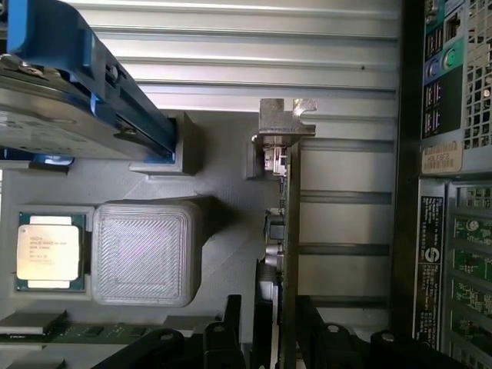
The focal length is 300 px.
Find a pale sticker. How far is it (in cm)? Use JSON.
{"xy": [440, 157], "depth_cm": 18.8}
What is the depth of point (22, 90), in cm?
8.1
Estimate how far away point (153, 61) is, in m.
0.229
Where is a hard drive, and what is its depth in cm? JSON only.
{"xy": [69, 100], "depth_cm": 8.9}
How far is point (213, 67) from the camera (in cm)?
22.9
